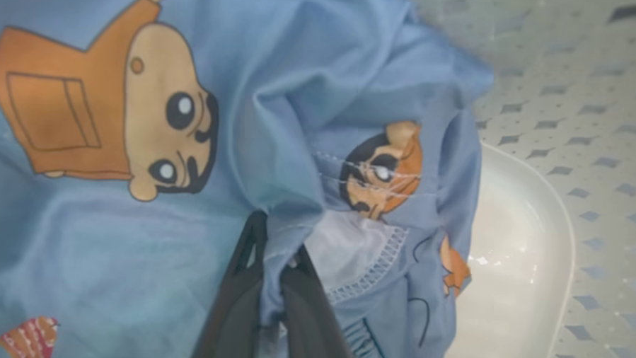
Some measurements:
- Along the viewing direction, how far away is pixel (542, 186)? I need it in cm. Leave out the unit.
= 14.4
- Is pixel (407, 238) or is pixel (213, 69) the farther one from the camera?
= pixel (407, 238)
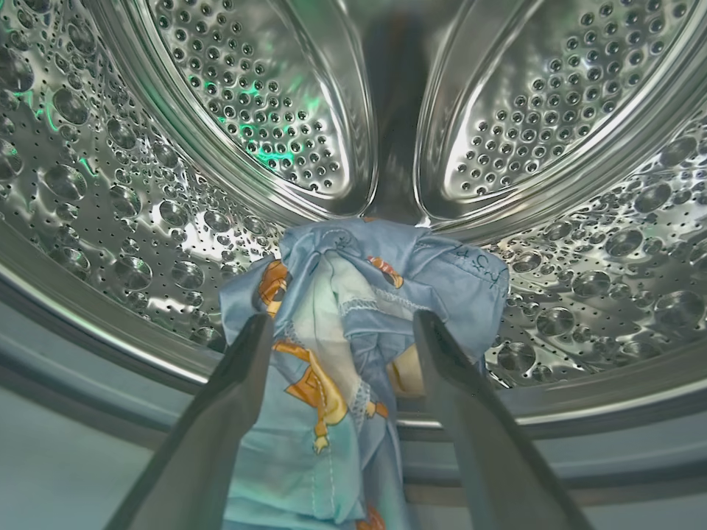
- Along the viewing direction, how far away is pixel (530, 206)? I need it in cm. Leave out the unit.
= 32.1
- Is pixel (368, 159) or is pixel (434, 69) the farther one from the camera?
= pixel (368, 159)
